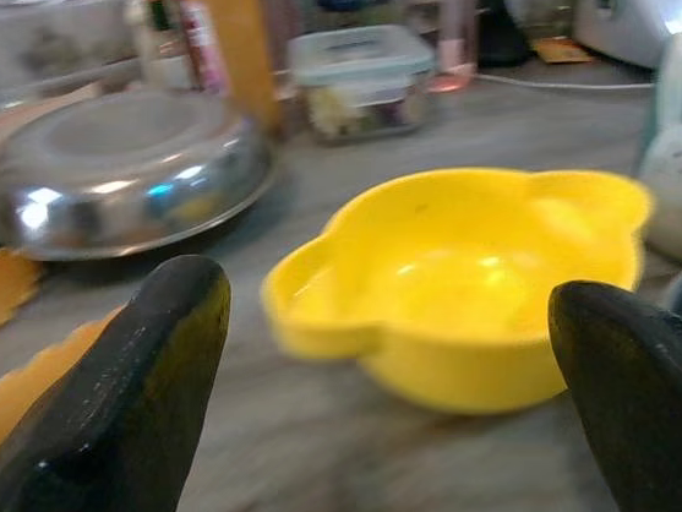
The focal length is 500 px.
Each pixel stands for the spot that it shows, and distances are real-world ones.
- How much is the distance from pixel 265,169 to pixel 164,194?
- About 6.2 centimeters apart.
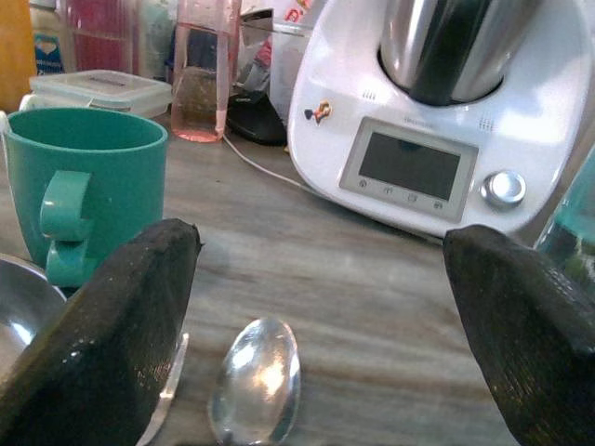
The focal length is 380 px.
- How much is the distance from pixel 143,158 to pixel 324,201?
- About 25.1 centimeters apart.
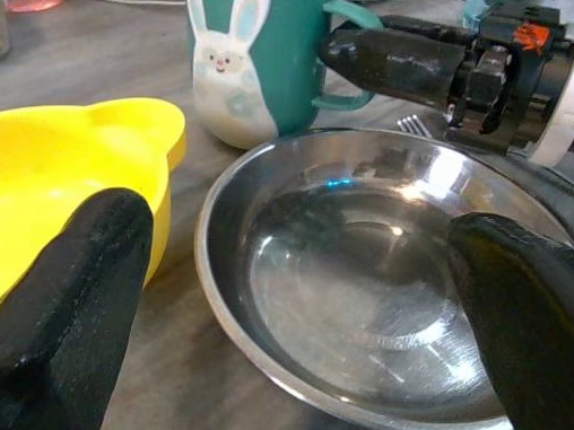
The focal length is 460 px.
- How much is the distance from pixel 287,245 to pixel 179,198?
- About 6.2 centimeters apart.
